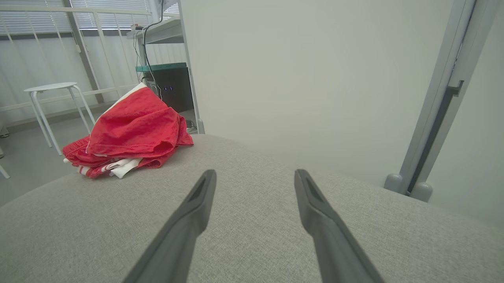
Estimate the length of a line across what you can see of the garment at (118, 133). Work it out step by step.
Actual size: about 12.1 cm
Endpoints: (102, 114), (148, 167)
Apparent size = sqrt((148 - 102)^2 + (167 - 114)^2) = 70 px
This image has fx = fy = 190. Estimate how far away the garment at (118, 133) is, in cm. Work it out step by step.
Distance = focal length * actual size / apparent size = 190 * 12.1 / 70 = 32.8 cm
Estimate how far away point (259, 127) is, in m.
0.840
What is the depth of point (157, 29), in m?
1.246
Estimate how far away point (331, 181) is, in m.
0.324
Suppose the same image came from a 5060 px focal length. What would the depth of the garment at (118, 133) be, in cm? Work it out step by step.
Distance = focal length * actual size / apparent size = 5060 * 12.1 / 70 = 874.7 cm
